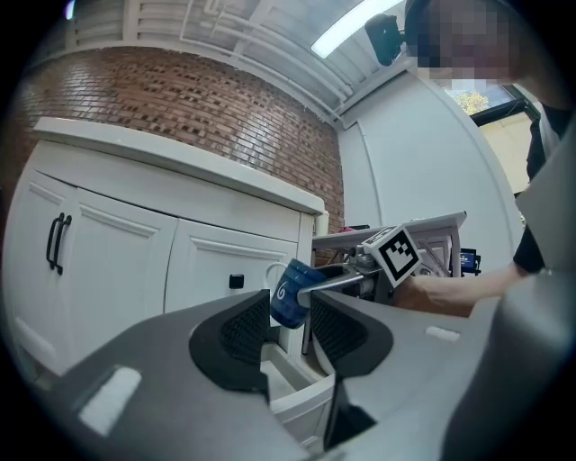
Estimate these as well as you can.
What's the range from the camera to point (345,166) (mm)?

Its depth is about 1452 mm.

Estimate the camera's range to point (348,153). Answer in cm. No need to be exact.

I'd say 144 cm.

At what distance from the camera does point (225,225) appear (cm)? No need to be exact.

28 cm or so.

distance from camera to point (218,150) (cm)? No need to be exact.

Approximately 73 cm.

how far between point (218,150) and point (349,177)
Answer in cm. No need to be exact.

Best guess: 129 cm.

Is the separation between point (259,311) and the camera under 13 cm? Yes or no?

Yes

